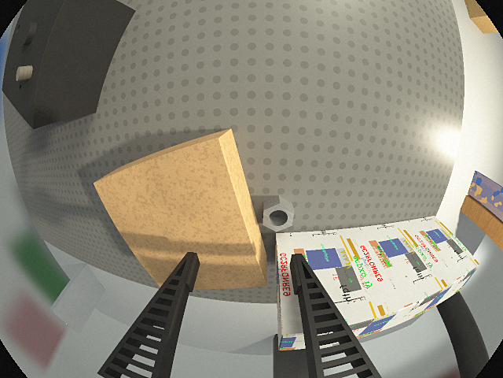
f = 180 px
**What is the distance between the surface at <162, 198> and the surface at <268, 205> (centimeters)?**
8.4

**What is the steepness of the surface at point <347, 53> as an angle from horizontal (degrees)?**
0

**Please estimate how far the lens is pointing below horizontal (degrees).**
64

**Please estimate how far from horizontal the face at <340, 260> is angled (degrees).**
90

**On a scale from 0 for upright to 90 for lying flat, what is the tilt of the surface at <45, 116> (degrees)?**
0

